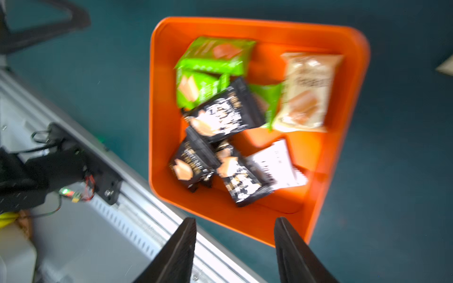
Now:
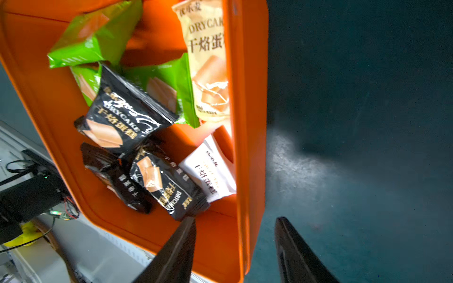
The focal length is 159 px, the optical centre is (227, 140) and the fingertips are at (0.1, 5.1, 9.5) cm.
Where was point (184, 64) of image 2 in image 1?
[279, 89]
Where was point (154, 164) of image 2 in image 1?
[232, 155]
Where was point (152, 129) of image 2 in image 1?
[245, 127]
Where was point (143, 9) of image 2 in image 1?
[256, 48]
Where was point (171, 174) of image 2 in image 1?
[244, 164]
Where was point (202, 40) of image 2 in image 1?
[305, 79]
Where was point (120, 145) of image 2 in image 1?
[215, 134]
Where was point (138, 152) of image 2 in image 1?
[220, 143]
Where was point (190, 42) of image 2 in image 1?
[296, 78]
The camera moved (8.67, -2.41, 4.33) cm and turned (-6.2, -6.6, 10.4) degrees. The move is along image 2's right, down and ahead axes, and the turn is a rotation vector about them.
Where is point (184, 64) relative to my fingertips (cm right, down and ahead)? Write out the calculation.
Match in image 1: (279, 89)
Lens distortion: small
Corrected for the turn = (279, 89) rotated by (6.2, 6.6, -10.4) degrees = (290, 55)
Disparity in x = 290 - 184 = 106 px
Pixels from centre = 290 - 227 = 63 px
Depth = (focal length * move right - pixels from centre * move ahead) / disparity = (159 * 8.67 - 63 * 4.33) / 106 = (1378.53 - 272.79) / 106 = 1105.74 / 106 = 10.4 cm
Right of the camera: about -2.8 cm
Down from the camera: about -4.7 cm
From the fingertips = (right, down, depth) - fingertips = (-2.8, -4.7, 10.4) - (0.1, 5.1, 9.5) = (-2.9, -9.8, 0.9) cm
If I closed now, would that point be between the fingertips? no
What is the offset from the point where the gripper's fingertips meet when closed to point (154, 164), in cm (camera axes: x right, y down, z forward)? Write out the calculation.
Match in image 1: (232, 155)
Lens distortion: small
Corrected for the turn = (232, 155) rotated by (6.2, 6.6, -10.4) degrees = (251, 135)
Disparity in x = 251 - 154 = 97 px
Pixels from centre = 251 - 227 = 24 px
Depth = (focal length * move right - pixels from centre * move ahead) / disparity = (159 * 8.67 - 24 * 4.33) / 97 = (1378.53 - 103.92) / 97 = 1274.61 / 97 = 13.1 cm
Right of the camera = (x - centre x) * depth / focal length = (154 - 227) * 13.1 / 159 = -6.0 cm
Down from the camera = (y - centre y) * depth / focal length = (164 - 140) * 13.1 / 159 = 2.0 cm
From the fingertips = (right, down, depth) - fingertips = (-6.0, 2.0, 13.1) - (0.1, 5.1, 9.5) = (-6.1, -3.1, 3.6) cm
If I closed now, would that point be between the fingertips? no
